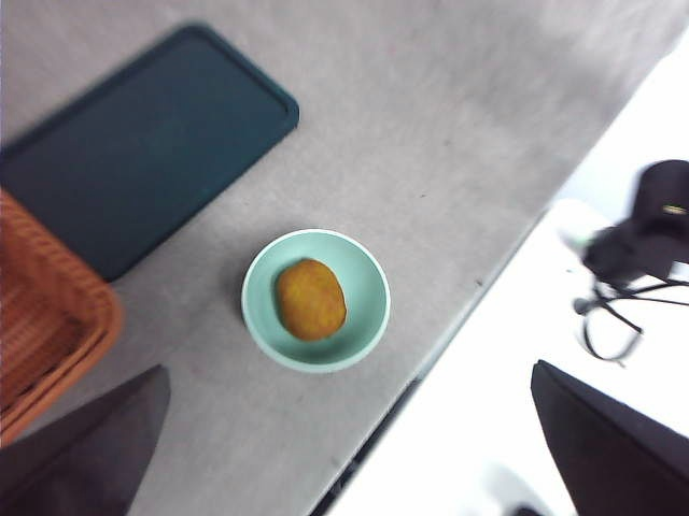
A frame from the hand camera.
Q: Give the depth of the spot at (470, 282) relative to the camera. Report lengths in cm. A rough figure will do.
A: 49 centimeters
Q: Give the depth of the spot at (502, 234) relative to the camera. Report lengths in cm. A rough figure will do.
A: 51 centimeters
Q: Give the depth of the spot at (408, 101) relative to the camera. Report lengths in cm. A rough figure will do.
A: 55 centimeters
Q: Give the depth of the spot at (229, 468) relative to the camera. Report lengths in cm. A rough figure will do.
A: 39 centimeters
